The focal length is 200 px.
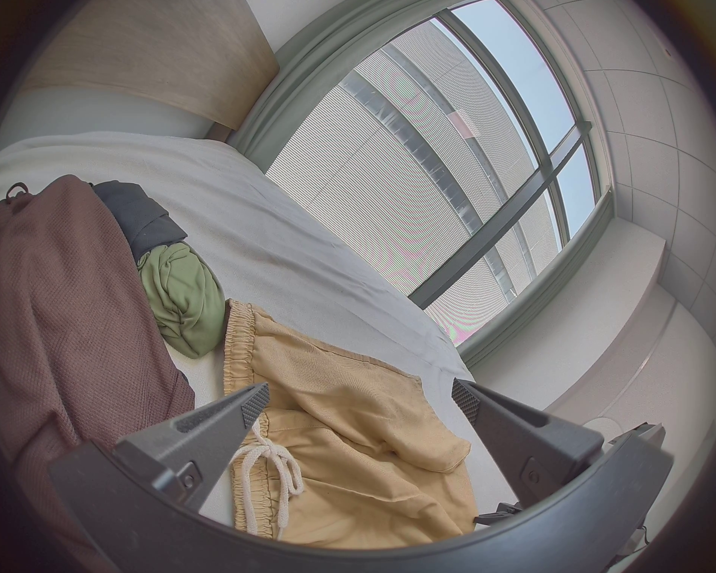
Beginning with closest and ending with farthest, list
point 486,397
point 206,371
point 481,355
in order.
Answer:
point 486,397 < point 206,371 < point 481,355

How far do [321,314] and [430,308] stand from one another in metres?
1.290

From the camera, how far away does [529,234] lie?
131.6 cm

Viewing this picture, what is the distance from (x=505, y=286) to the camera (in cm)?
152.5

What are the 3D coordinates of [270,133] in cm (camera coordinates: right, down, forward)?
(-42.4, -74.8, 75.0)

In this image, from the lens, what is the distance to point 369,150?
3.237 feet

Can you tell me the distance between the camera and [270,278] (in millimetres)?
341

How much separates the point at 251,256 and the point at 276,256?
0.220ft

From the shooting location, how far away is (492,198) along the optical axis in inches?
47.99

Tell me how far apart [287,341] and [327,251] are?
549mm

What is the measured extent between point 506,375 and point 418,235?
1.636 m

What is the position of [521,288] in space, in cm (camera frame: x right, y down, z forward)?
(159.9, 1.7, 156.6)

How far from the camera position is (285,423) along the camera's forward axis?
0.508 feet

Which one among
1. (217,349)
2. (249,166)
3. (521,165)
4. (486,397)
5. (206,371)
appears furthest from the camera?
(521,165)

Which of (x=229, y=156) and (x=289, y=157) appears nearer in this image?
(x=229, y=156)

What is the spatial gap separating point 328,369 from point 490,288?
5.790 feet

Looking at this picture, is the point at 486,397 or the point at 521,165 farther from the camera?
the point at 521,165

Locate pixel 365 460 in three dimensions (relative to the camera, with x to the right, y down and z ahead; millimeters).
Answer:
(8, 183, 162)

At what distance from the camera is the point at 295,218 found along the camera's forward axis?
708mm

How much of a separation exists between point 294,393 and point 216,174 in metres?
0.620

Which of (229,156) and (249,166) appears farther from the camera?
(249,166)

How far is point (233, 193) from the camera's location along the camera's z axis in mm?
444

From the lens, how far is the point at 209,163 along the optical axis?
441 millimetres
